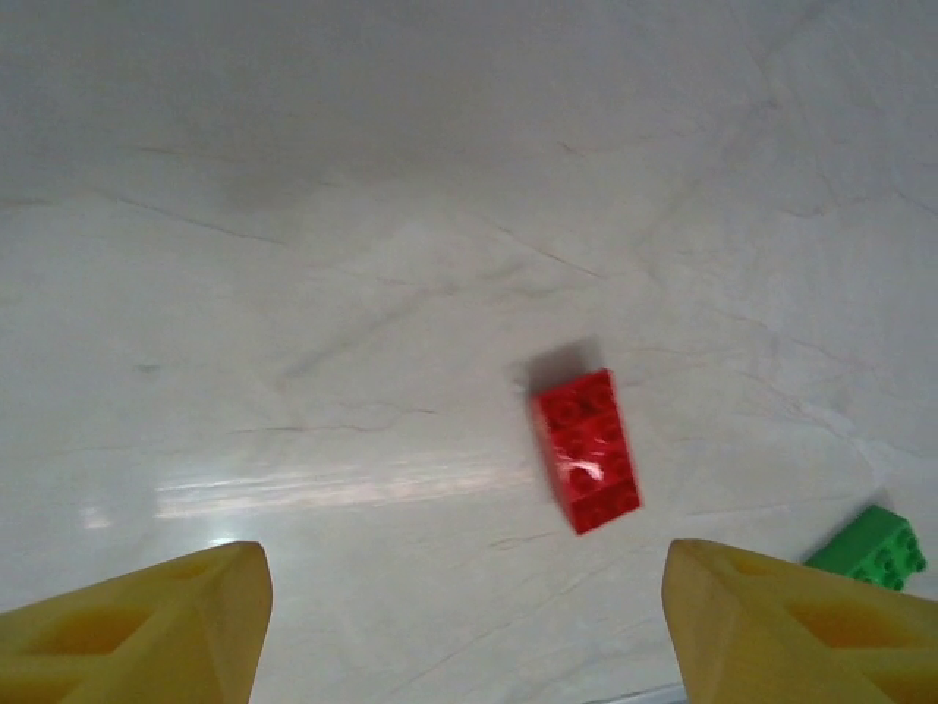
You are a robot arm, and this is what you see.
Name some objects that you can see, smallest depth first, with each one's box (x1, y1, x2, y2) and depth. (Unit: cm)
red toy brick: [532, 370, 642, 534], 22.3 cm
green toy brick: [805, 505, 926, 591], 28.8 cm

